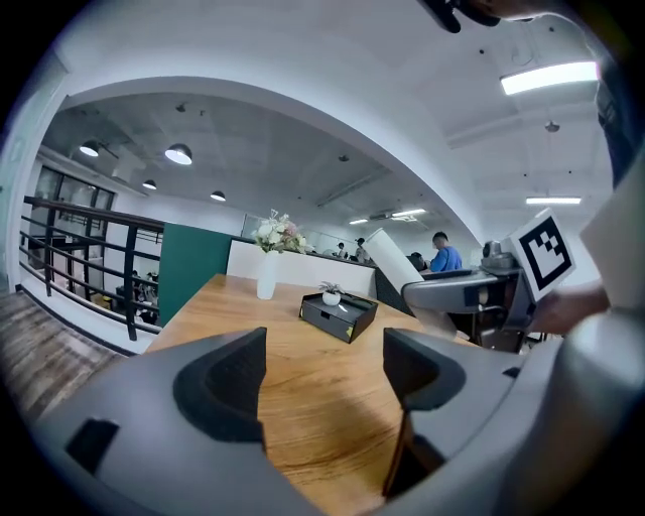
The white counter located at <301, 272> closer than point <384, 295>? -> Yes
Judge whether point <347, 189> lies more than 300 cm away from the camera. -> Yes
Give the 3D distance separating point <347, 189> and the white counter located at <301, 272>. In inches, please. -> 159 in
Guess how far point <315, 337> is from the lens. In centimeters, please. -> 40 cm
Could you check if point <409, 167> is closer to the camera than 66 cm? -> No
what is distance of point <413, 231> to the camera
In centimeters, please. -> 513 cm
